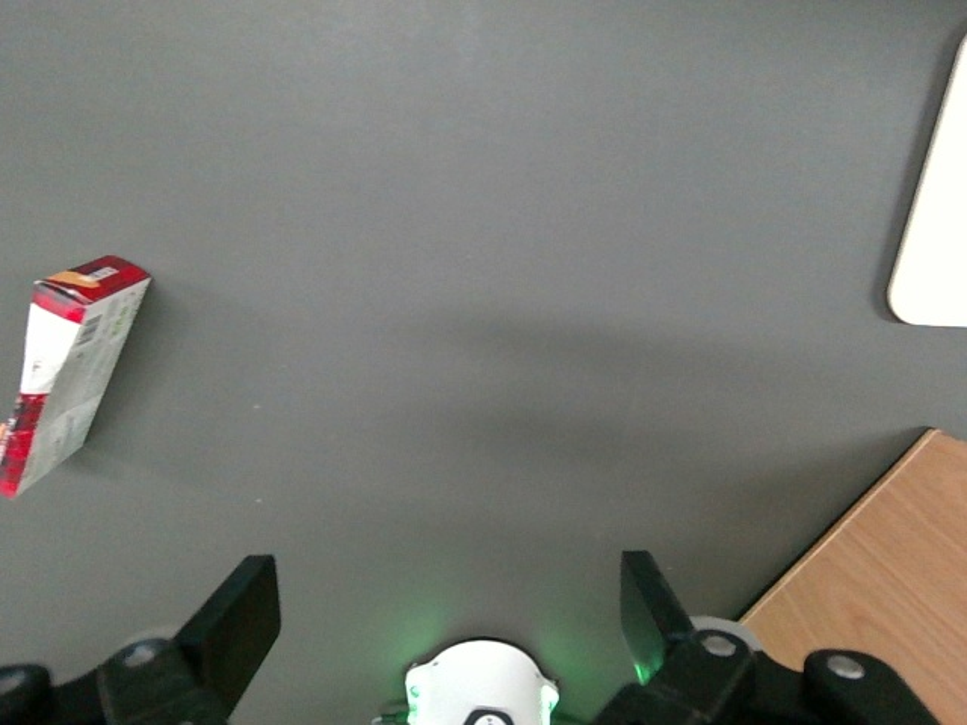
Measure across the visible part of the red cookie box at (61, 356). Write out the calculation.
Actual size: about 22.6 cm
Edges: (4, 496), (102, 259)
Size in pixels = sqrt((102 - 4)^2 + (496 - 259)^2) = 256 px
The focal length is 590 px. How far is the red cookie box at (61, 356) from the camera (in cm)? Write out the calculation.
Depth = focal length * actual size / size in pixels = 590 * 22.6 / 256 = 52.1 cm
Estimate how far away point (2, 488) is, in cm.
51.2
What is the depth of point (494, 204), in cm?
52.8
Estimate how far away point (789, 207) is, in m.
0.528
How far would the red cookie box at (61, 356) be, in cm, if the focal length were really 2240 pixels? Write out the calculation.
Depth = focal length * actual size / size in pixels = 2240 * 22.6 / 256 = 197.8 cm
